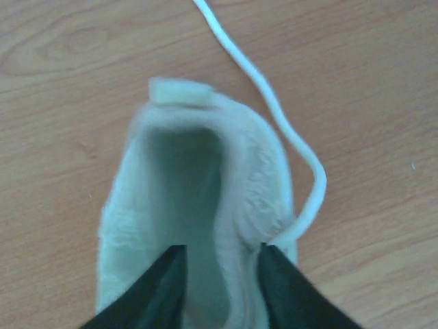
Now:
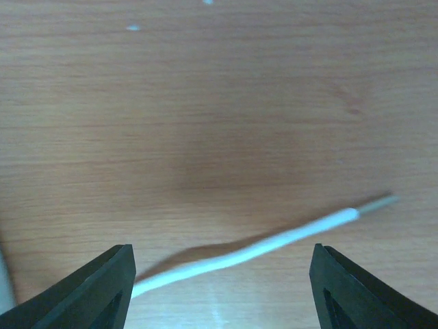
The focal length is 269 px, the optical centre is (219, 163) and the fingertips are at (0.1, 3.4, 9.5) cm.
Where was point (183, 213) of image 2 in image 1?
out of view
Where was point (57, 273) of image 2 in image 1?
out of view
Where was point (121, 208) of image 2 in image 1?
out of view
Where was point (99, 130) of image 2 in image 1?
out of view
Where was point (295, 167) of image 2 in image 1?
[59, 208]
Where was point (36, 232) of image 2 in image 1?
out of view
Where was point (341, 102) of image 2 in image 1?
[83, 153]
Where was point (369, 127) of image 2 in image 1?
[106, 165]
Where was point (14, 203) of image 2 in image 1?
out of view
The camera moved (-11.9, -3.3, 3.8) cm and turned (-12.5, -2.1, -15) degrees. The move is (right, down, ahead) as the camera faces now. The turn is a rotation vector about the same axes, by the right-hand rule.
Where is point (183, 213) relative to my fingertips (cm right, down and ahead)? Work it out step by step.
Match in image 1: out of view, so can't triangulate
Estimated depth ~ 12.3 cm
Right of the camera = (x - centre x) * depth / focal length = (183 - 219) * 12.3 / 269 = -1.6 cm
Down from the camera = (y - centre y) * depth / focal length = (213 - 163) * 12.3 / 269 = 2.3 cm
From the fingertips = (right, down, depth) - fingertips = (-1.6, 2.3, 12.3) - (0.1, 3.4, 9.5) = (-1.7, -1.1, 2.8) cm
Would closing now pinch that exact spot? no
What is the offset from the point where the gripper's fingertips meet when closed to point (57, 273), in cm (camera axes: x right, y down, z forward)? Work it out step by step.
Match in image 1: out of view, so can't triangulate
Estimated depth ~ 12.9 cm
Right of the camera = (x - centre x) * depth / focal length = (57 - 219) * 12.9 / 269 = -7.8 cm
Down from the camera = (y - centre y) * depth / focal length = (273 - 163) * 12.9 / 269 = 5.3 cm
From the fingertips = (right, down, depth) - fingertips = (-7.8, 5.3, 12.9) - (0.1, 3.4, 9.5) = (-7.9, 1.9, 3.4) cm
Would closing now pinch that exact spot? no
